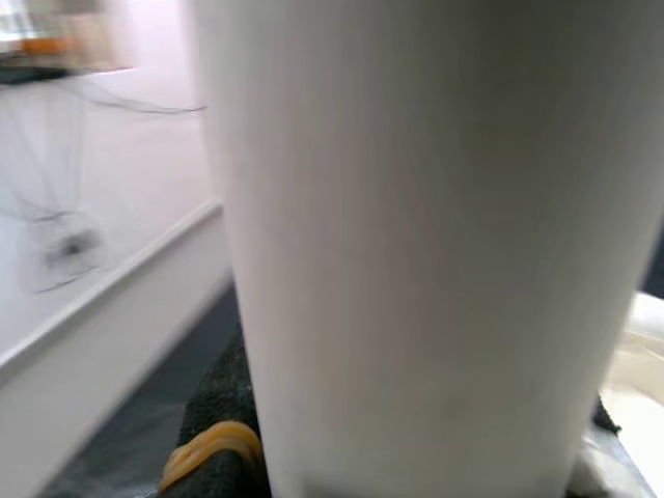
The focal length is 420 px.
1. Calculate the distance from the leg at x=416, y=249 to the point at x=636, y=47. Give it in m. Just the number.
0.027
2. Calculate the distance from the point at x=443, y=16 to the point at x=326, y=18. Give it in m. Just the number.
0.011
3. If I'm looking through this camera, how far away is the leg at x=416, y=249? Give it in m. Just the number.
0.042
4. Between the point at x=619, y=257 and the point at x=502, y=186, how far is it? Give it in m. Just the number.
0.022
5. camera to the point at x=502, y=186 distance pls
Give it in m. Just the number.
0.039
